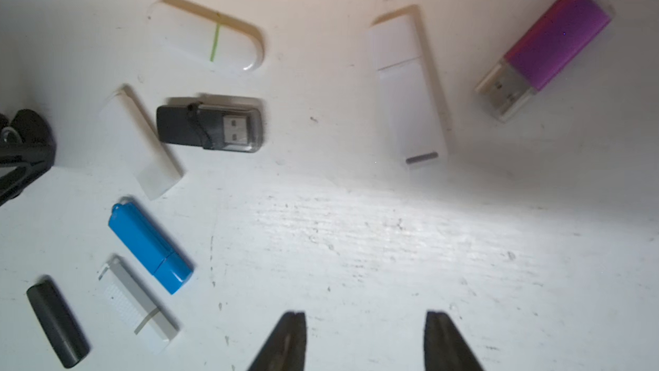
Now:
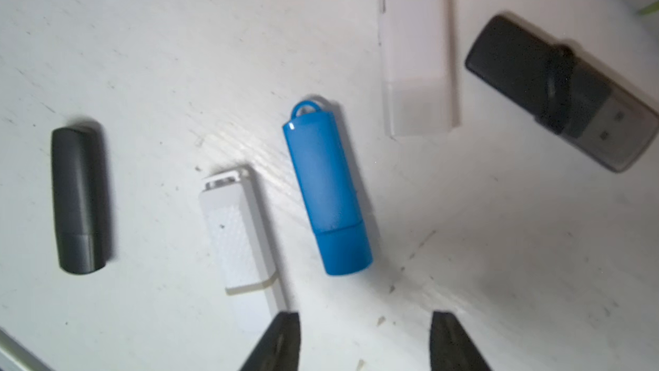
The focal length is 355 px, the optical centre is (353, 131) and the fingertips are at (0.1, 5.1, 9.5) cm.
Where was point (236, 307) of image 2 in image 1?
[143, 339]
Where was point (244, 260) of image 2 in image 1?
[131, 310]
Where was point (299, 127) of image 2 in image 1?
[115, 219]
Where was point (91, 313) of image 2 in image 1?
out of view
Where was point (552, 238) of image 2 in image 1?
[264, 204]
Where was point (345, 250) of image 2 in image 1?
[170, 274]
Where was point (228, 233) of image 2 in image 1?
[116, 300]
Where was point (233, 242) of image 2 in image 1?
[121, 303]
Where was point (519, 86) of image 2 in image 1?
[184, 137]
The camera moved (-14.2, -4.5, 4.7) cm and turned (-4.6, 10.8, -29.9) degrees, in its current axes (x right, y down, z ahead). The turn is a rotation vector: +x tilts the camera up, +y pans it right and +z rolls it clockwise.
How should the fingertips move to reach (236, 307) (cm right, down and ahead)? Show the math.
Same point in image 1: (143, 339)
Lens distortion: small
Corrected for the turn = (143, 339) rotated by (4.6, -10.8, 29.9) degrees = (-33, 169)
Disparity in x = -33 - 236 = -269 px
Pixels from centre = -33 - 353 = -386 px
Depth = (focal length * move right - pixels from centre * move ahead) / disparity = (355 * (-14.2) - (-386) * 4.7) / (-269) = (-5041 - (-1814.2)) / (-269) = -3226.8 / (-269) = 12.0 cm
Right of the camera ~ -4.0 cm
Down from the camera ~ 5.6 cm
Offset = (right, down, depth) - fingertips = (-4.0, 5.6, 12.0) - (0.1, 5.1, 9.5) = (-4.1, 0.5, 2.5) cm
Between the fingers? no
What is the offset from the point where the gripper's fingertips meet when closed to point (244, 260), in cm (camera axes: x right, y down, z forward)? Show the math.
Same point in image 1: (131, 310)
Lens distortion: small
Corrected for the turn = (131, 310) rotated by (4.6, -10.8, 29.9) degrees = (-32, 134)
Disparity in x = -32 - 244 = -276 px
Pixels from centre = -32 - 353 = -385 px
Depth = (focal length * move right - pixels from centre * move ahead) / disparity = (355 * (-14.2) - (-385) * 4.7) / (-276) = (-5041 - (-1809.5)) / (-276) = -3231.5 / (-276) = 11.7 cm
Right of the camera ~ -3.6 cm
Down from the camera ~ 4.0 cm
Offset = (right, down, depth) - fingertips = (-3.6, 4.0, 11.7) - (0.1, 5.1, 9.5) = (-3.7, -1.1, 2.2) cm
Between the fingers? no
